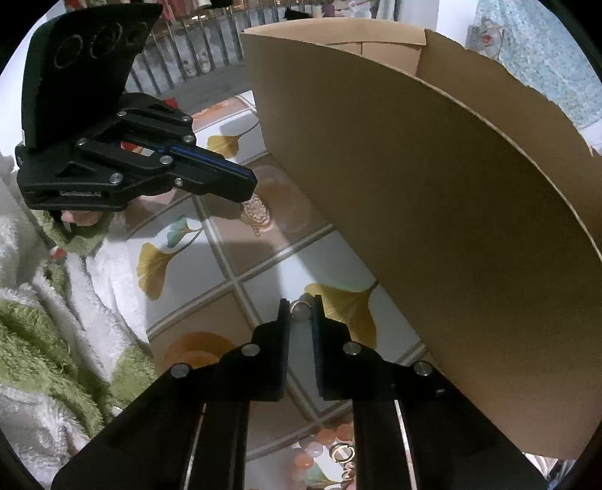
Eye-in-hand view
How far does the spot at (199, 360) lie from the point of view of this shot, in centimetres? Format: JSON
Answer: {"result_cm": 11.6}
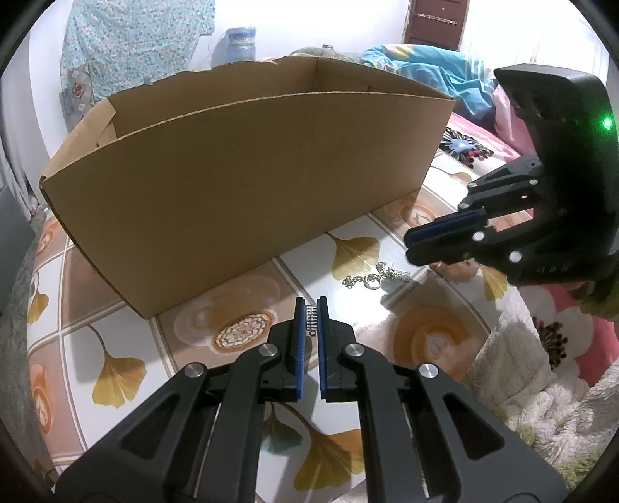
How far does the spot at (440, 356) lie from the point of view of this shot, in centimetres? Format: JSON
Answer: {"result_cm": 12.6}
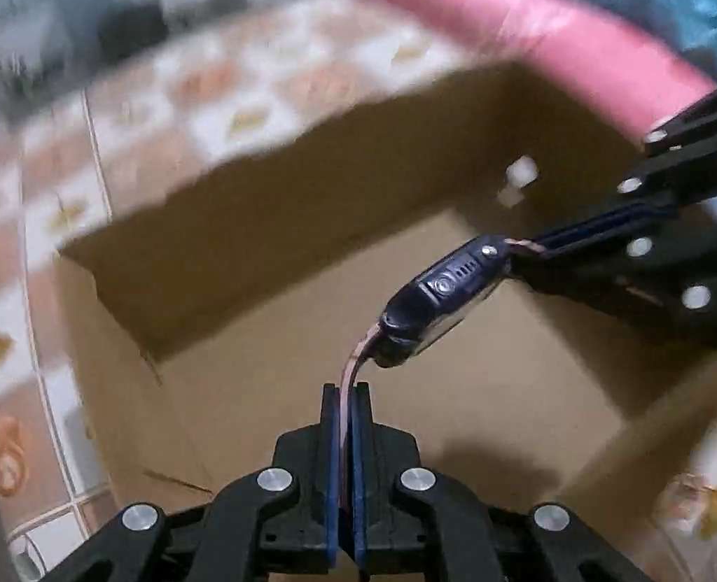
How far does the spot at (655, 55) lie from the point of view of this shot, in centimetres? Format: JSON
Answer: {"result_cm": 43.6}
